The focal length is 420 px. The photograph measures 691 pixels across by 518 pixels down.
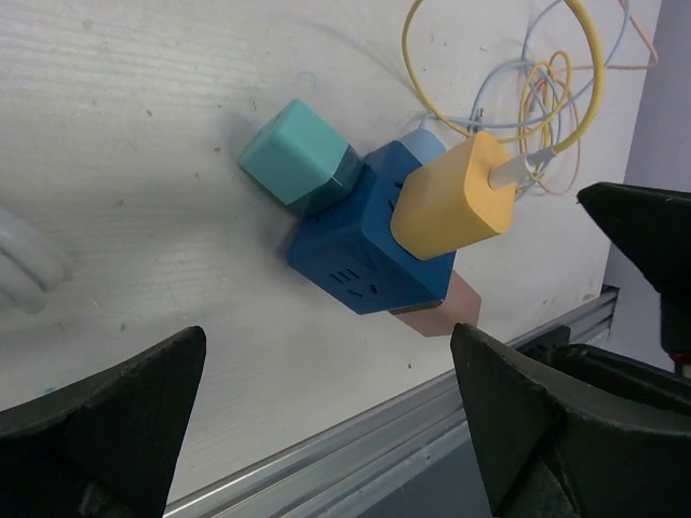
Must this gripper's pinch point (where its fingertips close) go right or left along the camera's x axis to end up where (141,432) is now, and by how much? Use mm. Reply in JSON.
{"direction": "left", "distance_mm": 43}

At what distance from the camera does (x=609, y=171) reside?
0.553 meters

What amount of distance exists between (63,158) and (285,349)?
5.91 inches

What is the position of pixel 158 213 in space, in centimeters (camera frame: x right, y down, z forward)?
(-8.7, -2.2, 18.8)

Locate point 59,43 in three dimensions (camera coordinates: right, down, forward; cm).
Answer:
(-10.7, -8.0, 15.2)

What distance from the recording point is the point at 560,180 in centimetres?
46.0

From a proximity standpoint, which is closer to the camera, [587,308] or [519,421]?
[519,421]

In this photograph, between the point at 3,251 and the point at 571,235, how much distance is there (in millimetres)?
541

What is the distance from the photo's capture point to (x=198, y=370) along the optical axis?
142 millimetres

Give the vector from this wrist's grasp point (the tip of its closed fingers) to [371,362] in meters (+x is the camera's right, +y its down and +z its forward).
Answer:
(0.022, 0.049, 0.164)

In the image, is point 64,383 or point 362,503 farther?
point 362,503

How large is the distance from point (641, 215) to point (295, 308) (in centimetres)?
18.5

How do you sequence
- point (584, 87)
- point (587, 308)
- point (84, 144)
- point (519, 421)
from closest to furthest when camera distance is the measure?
point (519, 421) → point (84, 144) → point (584, 87) → point (587, 308)

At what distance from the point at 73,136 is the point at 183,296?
0.082 m

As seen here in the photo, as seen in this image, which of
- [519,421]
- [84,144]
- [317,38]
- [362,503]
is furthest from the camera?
[362,503]

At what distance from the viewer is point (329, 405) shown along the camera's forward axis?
29.2cm

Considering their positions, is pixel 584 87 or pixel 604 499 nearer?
pixel 604 499

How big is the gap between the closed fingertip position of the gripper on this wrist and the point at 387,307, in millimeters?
73

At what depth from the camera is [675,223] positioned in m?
0.189

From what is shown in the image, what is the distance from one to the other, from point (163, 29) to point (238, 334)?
148 mm

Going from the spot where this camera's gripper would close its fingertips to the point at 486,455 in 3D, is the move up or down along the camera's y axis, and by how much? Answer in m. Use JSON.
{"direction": "down", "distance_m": 0.029}

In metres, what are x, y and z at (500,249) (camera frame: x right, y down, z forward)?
(0.142, -0.012, 0.403)

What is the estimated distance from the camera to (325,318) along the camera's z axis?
271 millimetres

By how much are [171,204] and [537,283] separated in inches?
16.20

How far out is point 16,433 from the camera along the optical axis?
0.221 feet

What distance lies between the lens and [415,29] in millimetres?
267

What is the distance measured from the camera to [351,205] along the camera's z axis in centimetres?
18.7
